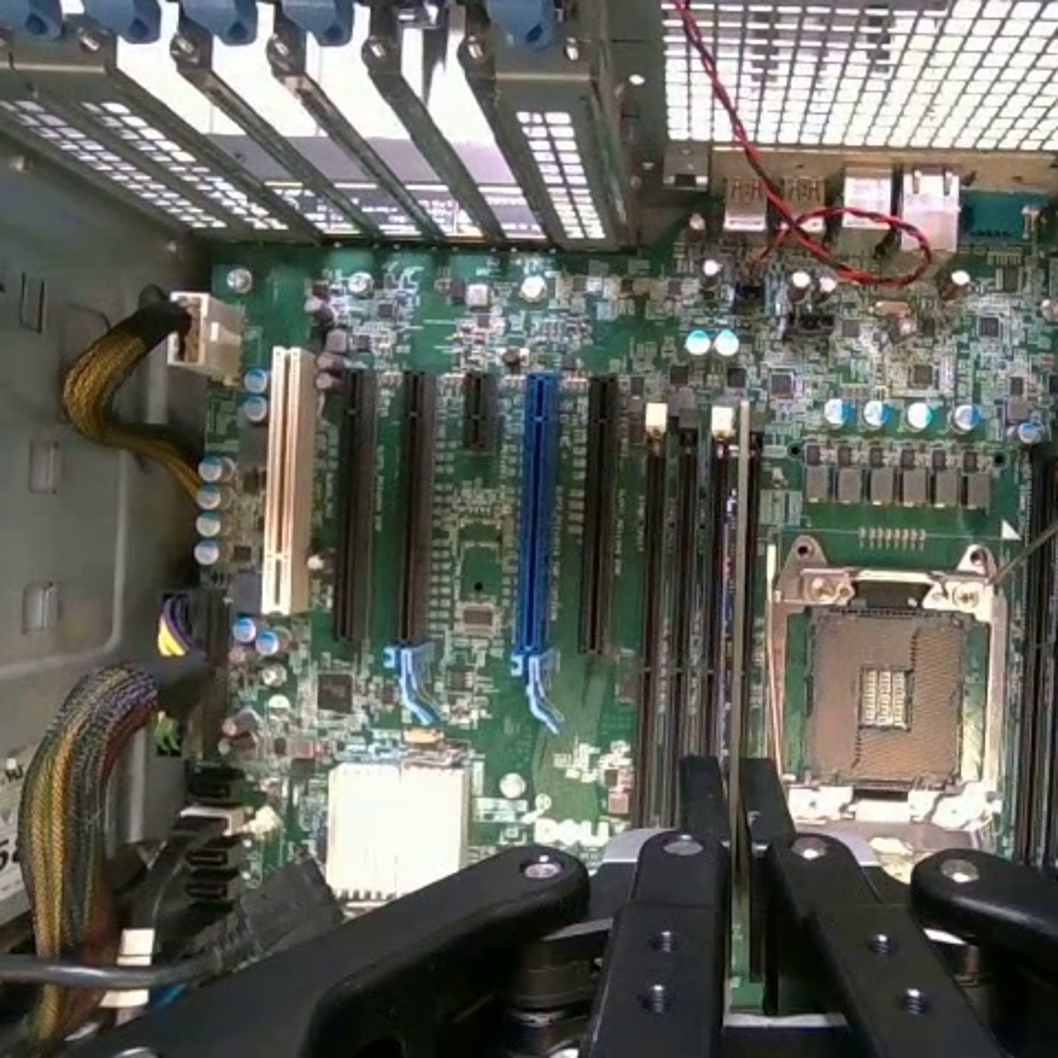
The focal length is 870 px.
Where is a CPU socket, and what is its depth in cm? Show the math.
Location: (882, 695)
Opposite edges: (880, 784), (890, 613)
Apparent size = √((890 − 880)² + (784 − 613)²) = 171 px
Physical size ≈ 5.6 cm
Distance from the camera = focal length × physical size / apparent size = 870 × 5.6 / 171 = 28.5 cm
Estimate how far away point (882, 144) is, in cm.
24.7
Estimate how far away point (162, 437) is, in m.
0.275
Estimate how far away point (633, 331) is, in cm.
28.8
